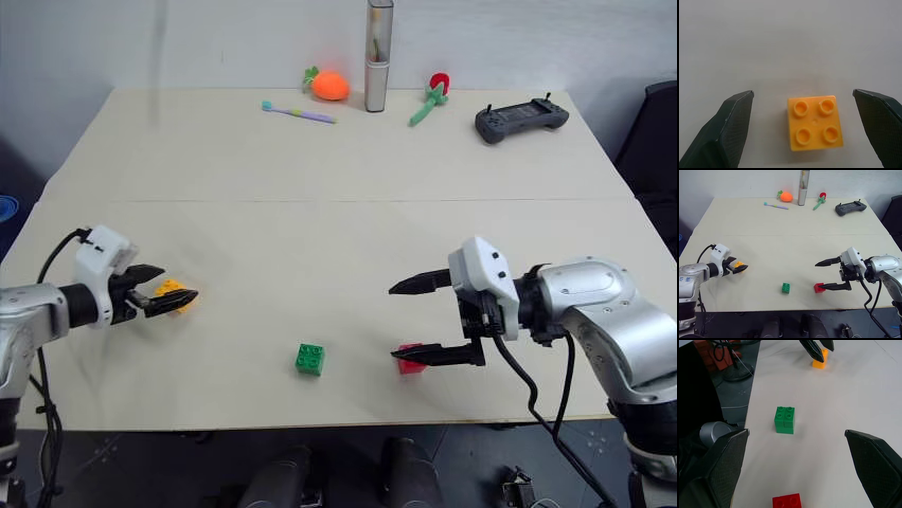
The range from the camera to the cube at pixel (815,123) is 91 mm.
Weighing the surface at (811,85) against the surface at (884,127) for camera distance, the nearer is the surface at (884,127).
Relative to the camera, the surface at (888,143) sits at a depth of 68 mm.
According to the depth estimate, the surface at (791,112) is 93 mm from the camera.
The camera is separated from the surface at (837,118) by 92 mm.
